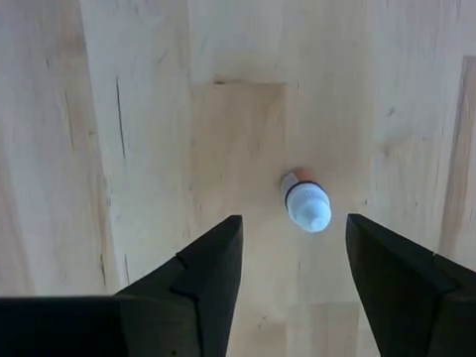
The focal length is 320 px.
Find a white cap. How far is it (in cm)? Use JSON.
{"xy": [306, 201], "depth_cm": 12.9}
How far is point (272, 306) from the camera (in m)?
0.184
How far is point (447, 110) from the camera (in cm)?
16.3
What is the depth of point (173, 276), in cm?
6.5
